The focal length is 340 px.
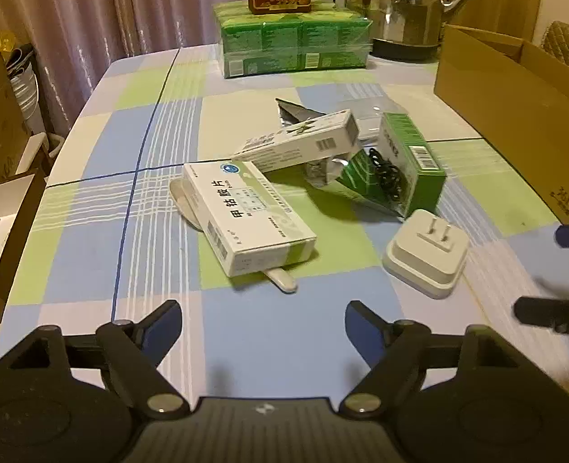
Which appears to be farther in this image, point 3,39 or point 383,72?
point 3,39

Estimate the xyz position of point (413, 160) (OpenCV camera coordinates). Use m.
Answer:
(0.115, -0.063, 0.281)

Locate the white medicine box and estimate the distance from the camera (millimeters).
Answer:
(248, 217), 258 millimeters

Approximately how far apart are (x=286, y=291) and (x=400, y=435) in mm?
204

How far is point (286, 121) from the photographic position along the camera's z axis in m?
0.37

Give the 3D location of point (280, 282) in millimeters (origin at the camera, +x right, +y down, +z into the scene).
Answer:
(-3, 39, 252)

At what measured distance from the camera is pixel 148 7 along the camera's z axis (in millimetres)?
1138

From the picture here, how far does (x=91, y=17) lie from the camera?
41.66 inches

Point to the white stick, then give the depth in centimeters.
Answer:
(282,281), 25.3 centimeters

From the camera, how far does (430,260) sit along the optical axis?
0.24 metres

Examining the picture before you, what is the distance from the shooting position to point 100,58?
119.7 cm

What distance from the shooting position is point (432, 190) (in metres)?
0.28

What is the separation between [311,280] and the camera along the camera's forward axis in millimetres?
262

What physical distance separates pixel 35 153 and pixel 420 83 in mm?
1287

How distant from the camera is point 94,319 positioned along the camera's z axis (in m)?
0.23

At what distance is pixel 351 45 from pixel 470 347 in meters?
0.57

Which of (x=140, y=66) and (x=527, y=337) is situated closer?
(x=527, y=337)

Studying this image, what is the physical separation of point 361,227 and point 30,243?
0.34 m
